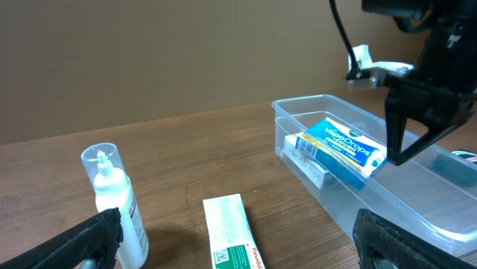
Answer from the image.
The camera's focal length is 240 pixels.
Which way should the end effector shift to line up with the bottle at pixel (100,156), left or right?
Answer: Left.
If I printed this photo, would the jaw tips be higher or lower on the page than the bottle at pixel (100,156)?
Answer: Lower.
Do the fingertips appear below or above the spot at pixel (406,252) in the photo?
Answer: Above.
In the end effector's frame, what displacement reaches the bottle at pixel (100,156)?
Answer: 4.7 inches to the left, 1.4 inches down, 4.2 inches forward.
